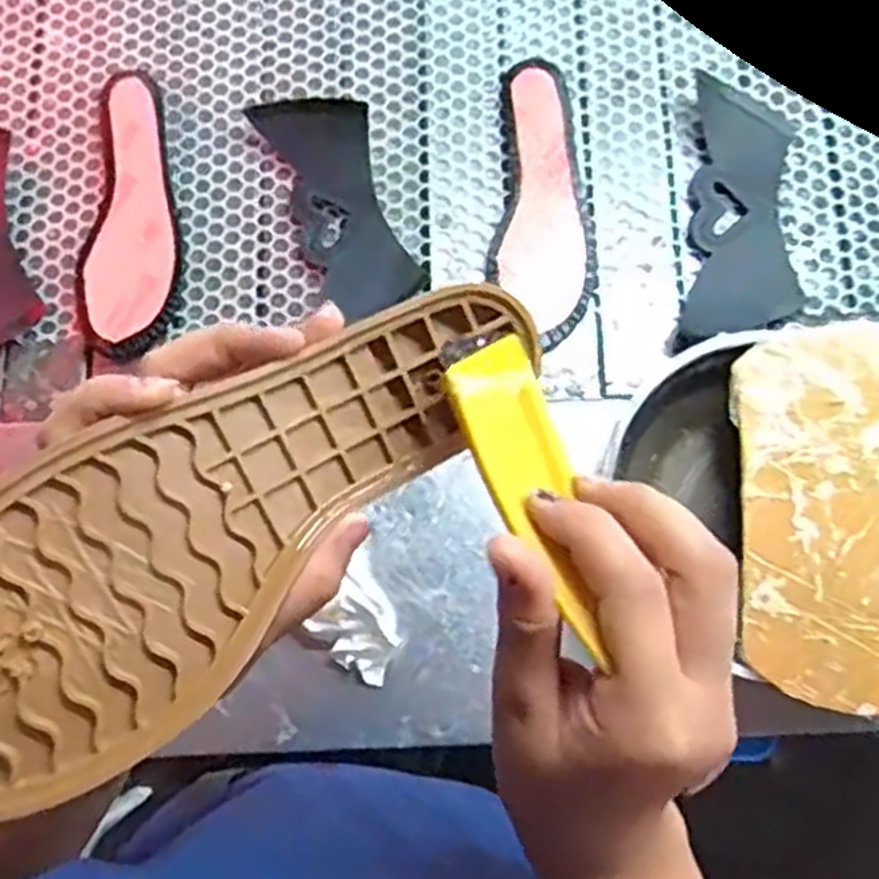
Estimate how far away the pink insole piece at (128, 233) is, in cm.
71.2
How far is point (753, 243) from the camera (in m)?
0.710
